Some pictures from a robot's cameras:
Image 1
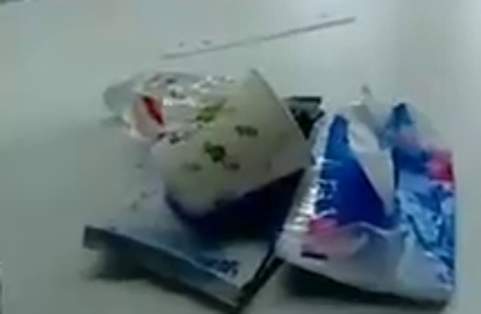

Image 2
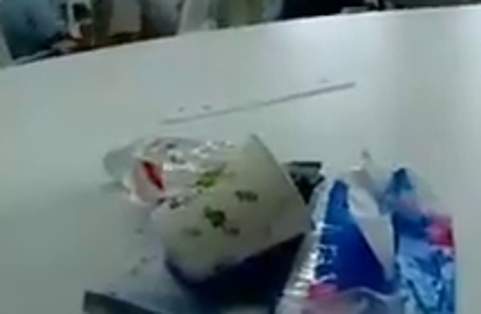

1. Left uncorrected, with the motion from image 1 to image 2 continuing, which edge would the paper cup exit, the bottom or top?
bottom
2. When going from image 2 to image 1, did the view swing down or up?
down
